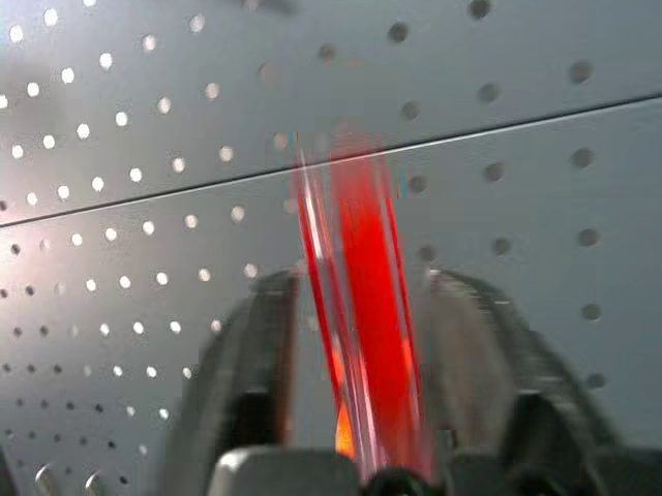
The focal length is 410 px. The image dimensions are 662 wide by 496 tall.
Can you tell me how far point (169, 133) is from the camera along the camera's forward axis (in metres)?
0.19

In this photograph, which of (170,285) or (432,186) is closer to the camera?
(432,186)

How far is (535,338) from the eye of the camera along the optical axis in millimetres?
73

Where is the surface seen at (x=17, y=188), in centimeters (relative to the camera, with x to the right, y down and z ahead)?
(-17.2, -3.4, 22.0)

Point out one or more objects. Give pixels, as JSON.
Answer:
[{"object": "slim red-handled screwdriver", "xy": [362, 311]}]

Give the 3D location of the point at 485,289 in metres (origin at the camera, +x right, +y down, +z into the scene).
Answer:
(0.034, 0.009, 0.089)

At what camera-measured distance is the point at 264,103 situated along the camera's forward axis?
0.17 metres

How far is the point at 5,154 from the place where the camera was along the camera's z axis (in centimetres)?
21.6

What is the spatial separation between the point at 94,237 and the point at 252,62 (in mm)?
127

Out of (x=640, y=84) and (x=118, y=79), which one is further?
(x=118, y=79)

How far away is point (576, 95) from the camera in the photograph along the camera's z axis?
0.13 meters

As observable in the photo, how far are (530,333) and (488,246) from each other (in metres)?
0.09

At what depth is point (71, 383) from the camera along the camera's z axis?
0.815 ft

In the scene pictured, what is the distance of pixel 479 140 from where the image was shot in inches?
5.79

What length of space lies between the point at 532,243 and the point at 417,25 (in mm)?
89

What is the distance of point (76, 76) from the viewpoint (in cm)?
19.2

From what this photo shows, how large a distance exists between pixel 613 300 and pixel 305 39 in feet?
0.50

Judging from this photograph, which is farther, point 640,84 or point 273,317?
point 640,84
